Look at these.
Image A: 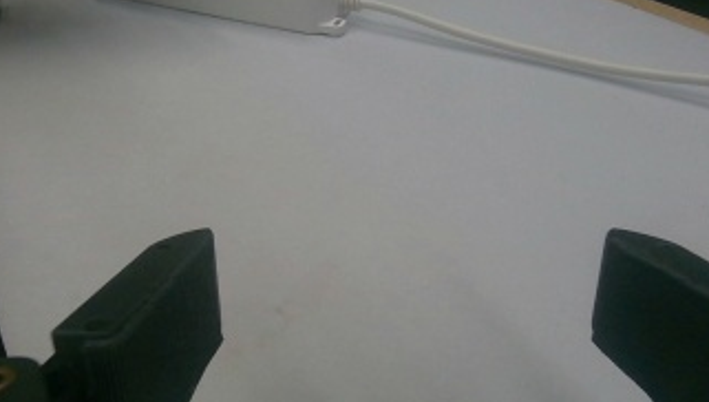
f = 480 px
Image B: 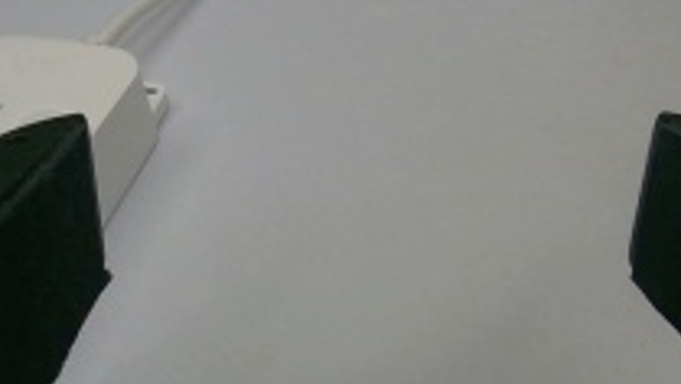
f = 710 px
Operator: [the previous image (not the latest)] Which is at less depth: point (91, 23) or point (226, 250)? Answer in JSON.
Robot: {"result": "point (226, 250)"}
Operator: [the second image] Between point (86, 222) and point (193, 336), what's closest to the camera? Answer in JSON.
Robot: {"result": "point (86, 222)"}
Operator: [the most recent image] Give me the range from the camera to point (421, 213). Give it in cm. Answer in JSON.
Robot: {"result_cm": 23.0}
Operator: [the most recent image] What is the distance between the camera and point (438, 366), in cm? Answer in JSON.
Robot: {"result_cm": 18.9}
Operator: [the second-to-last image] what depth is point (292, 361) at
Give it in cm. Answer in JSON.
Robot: {"result_cm": 16.5}
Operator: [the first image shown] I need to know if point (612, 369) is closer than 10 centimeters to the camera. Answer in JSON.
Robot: {"result": false}
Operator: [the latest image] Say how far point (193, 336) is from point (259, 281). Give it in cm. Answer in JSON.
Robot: {"result_cm": 2.6}
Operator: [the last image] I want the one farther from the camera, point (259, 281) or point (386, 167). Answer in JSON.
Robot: {"result": "point (386, 167)"}
